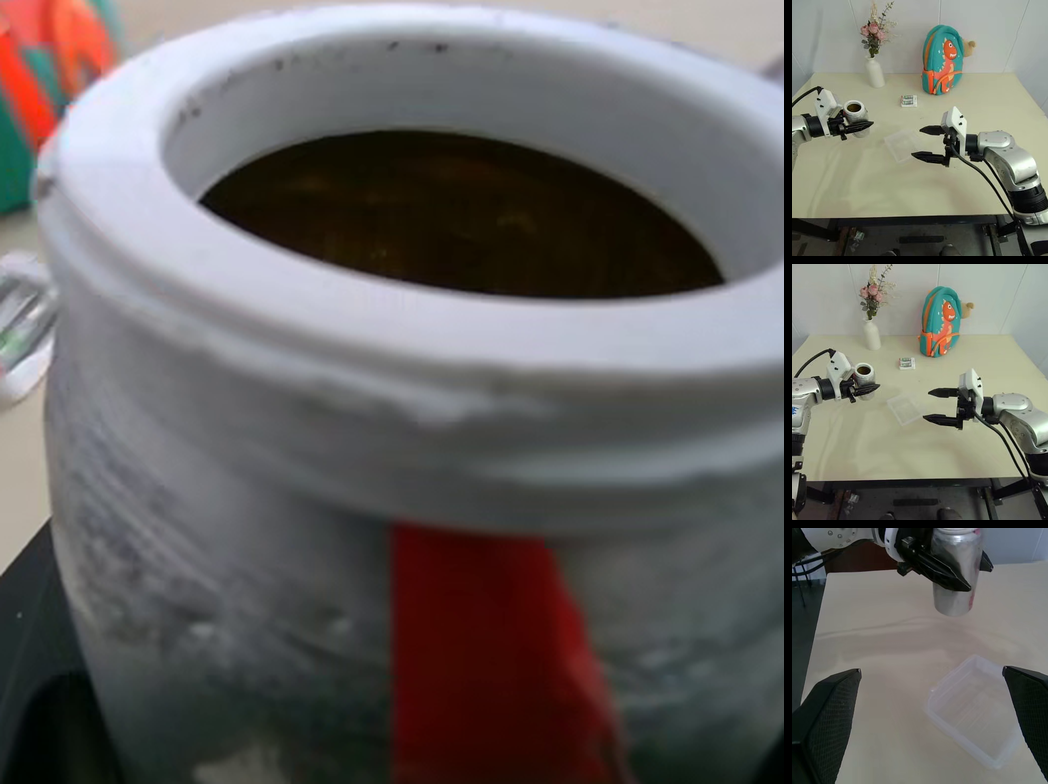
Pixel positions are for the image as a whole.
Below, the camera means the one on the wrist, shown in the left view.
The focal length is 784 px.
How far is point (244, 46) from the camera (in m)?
0.062
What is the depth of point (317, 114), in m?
0.066
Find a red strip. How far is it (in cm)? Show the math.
Pixel: (501, 709)
Opposite edges: (394, 695), (607, 704)
Apparent span = √((607 − 394)² + (704 − 695)²) = 213 px
Real span ≈ 1.6 cm
Depth = focal length × real span ÷ apparent span = 784 × 1.6 ÷ 213 = 5.9 cm
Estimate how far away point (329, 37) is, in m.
0.064
